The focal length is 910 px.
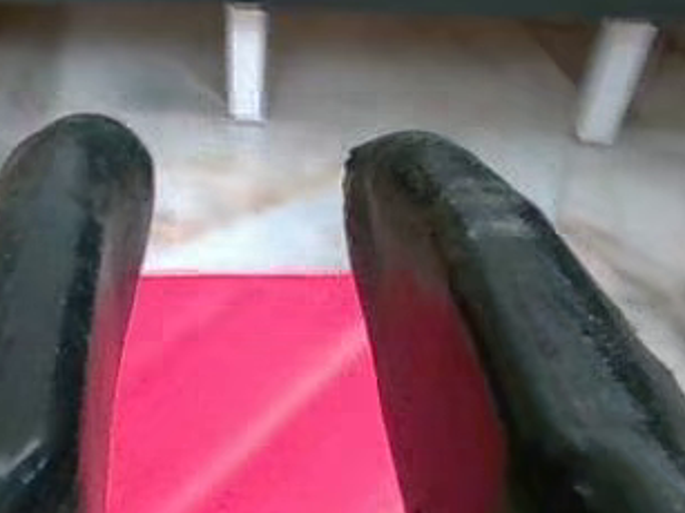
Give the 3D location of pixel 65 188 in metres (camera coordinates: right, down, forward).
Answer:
(-0.023, -0.006, 0.073)

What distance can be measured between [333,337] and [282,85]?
82.8 centimetres

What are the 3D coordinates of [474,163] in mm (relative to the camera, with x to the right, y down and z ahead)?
(12, -9, 87)

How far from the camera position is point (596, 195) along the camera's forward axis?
39.34 inches

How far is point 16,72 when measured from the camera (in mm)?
1072

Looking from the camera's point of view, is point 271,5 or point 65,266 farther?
point 271,5

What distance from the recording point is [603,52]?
3.186 ft

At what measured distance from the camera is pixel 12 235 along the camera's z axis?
0.217 feet

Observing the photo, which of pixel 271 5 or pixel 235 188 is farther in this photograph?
pixel 235 188

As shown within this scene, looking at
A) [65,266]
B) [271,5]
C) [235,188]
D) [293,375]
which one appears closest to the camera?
[65,266]

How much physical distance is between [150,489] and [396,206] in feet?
0.631

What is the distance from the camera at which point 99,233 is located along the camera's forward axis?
71 mm

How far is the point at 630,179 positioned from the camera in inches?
40.09

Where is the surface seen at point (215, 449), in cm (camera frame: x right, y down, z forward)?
(-3.8, 5.6, 26.6)

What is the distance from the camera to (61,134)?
8.2cm

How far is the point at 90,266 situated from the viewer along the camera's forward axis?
0.067m

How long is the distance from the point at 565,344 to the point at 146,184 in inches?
1.93

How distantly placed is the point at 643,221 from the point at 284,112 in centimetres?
40.0

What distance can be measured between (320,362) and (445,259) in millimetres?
221

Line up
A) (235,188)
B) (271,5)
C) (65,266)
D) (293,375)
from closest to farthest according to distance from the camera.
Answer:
(65,266) < (293,375) < (271,5) < (235,188)

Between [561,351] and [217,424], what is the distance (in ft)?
0.716

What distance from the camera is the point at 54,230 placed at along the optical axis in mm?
67

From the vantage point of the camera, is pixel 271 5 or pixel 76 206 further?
pixel 271 5
